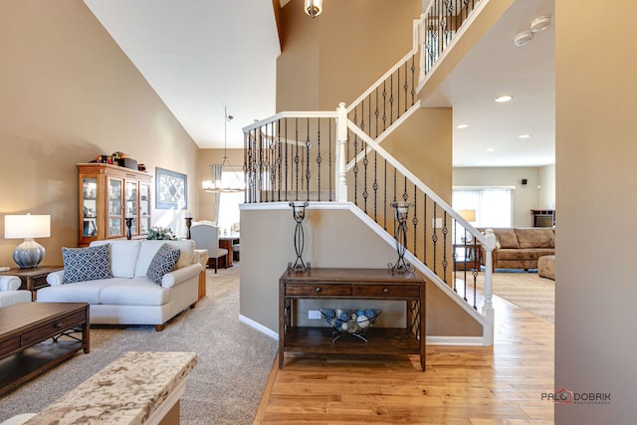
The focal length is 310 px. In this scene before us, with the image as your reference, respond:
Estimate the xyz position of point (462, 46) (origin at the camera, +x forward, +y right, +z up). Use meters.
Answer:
(2.86, 1.33, 1.54)

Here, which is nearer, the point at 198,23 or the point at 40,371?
the point at 40,371

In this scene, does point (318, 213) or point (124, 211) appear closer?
point (318, 213)

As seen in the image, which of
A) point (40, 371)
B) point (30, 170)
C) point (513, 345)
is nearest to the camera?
point (40, 371)

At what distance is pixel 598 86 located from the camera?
4.09 ft

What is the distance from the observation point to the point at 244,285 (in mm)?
3686

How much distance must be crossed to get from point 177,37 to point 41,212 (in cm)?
350

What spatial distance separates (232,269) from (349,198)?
377 cm

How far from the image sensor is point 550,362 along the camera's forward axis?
9.07ft

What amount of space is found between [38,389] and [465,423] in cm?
304

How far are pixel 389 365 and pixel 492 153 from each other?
256 inches

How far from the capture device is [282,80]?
17.3ft

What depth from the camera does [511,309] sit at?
4297 mm

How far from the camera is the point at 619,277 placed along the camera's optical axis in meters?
1.17

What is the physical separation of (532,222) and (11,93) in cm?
1209

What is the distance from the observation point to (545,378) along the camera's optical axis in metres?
2.52

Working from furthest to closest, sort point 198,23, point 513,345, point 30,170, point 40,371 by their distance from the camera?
1. point 198,23
2. point 30,170
3. point 513,345
4. point 40,371

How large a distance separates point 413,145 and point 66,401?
4.26m

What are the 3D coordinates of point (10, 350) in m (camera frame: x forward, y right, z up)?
(2.21, -2.21, -0.99)

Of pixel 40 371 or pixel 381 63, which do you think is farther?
pixel 381 63

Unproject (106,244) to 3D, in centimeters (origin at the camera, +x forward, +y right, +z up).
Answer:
(403, -277, -42)

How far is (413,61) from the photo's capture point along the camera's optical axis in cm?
454

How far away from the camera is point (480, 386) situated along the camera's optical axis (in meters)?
2.39
